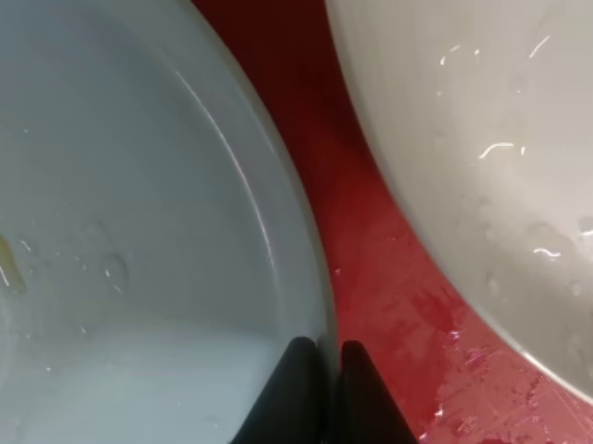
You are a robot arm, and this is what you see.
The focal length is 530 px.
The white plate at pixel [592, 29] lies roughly 7.4 cm from the fingertips.
